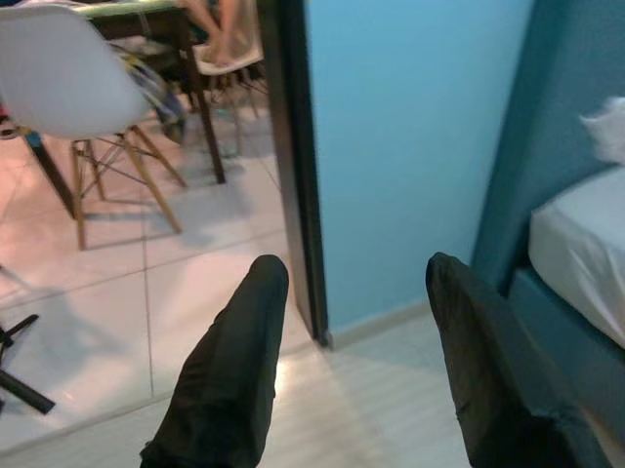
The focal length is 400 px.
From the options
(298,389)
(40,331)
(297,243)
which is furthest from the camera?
(40,331)

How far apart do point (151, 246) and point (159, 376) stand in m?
0.526

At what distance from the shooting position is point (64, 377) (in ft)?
3.315

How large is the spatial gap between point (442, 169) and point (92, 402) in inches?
38.32

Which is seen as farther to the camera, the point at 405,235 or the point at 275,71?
the point at 405,235

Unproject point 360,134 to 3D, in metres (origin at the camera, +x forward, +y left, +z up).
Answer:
(0.660, -0.074, 0.165)

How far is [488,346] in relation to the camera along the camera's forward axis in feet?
0.243

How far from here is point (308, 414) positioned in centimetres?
91.6

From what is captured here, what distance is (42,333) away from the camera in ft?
3.668

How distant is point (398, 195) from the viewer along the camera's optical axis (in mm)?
778

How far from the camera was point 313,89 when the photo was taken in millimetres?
585

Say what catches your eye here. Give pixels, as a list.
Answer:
- table (134, 16)

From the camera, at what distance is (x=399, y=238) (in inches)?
33.42

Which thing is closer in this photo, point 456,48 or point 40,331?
point 456,48

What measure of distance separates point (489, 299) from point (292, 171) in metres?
0.636

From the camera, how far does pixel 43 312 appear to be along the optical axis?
117.7 cm

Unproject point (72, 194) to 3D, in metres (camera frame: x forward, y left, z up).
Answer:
(1.449, 0.894, 0.143)

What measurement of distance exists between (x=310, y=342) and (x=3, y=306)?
94.7 cm
